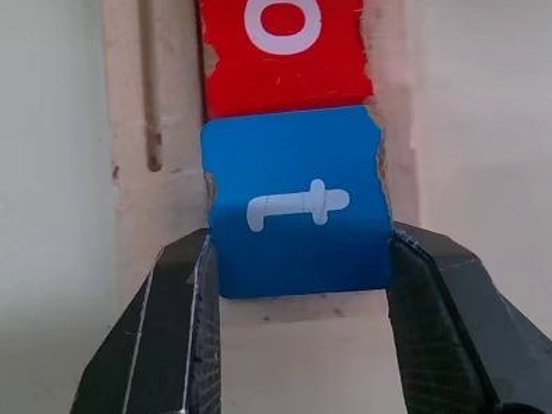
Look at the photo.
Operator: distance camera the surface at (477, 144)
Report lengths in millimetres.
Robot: I'd say 113 millimetres.
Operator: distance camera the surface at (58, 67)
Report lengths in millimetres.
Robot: I'd say 110 millimetres.
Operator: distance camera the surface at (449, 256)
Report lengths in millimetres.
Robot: I'd say 80 millimetres.
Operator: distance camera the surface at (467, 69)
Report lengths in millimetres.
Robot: I'd say 113 millimetres.
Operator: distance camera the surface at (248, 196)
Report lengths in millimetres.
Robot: I'd say 93 millimetres.
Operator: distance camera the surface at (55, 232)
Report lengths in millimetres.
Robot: I'd say 110 millimetres.
